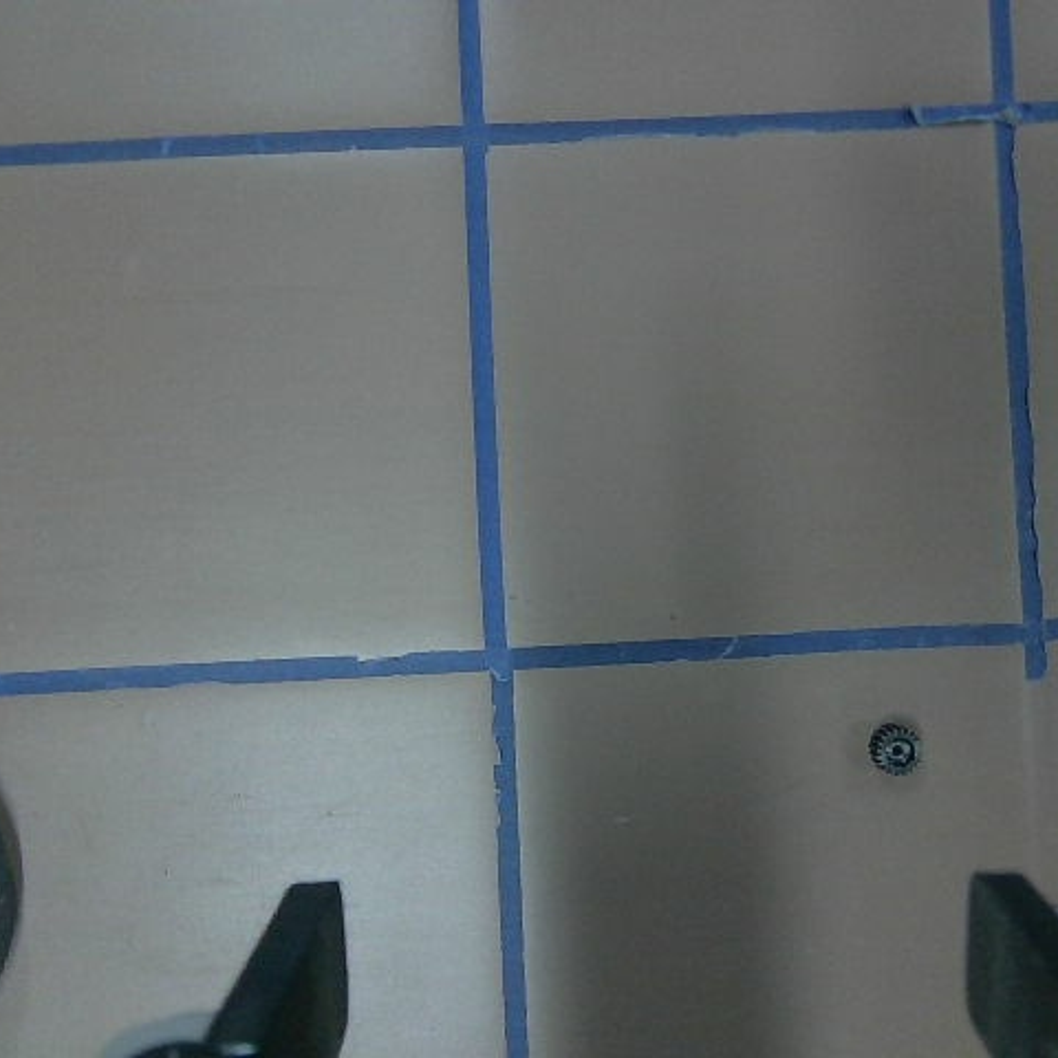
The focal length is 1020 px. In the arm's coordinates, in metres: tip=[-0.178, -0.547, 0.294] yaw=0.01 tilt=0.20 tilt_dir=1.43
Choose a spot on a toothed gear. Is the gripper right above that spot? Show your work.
Toothed gear: pixel (895, 748)
Going straight down, the gripper lands at: (586, 717)
Gap right in the image ≈ 0.138 m
Gap up in the image ≈ -0.017 m
Image right, in the arm's axes = (cos(yaw), sin(yaw)) = (cos(0.01), sin(0.01)) = (1.000, 0.010)
Image up, in the arm's axes = (-sin(yaw), cos(yaw)) = (-0.010, 1.000)
Move = gap right × image right + gap up × image up = 0.138 × (1.000, 0.010) + (-0.017) × (-0.010, 1.000) = (0.138, -0.016) m
New position = tip + move = (-0.178, -0.547) + (0.138, -0.016) = (-0.040, -0.563) m
Length of the move = √(0.138² + (-0.016)²) = 0.139 m
Lined up (within 0.02 m)? 0.139 ≥ 0.02, so no
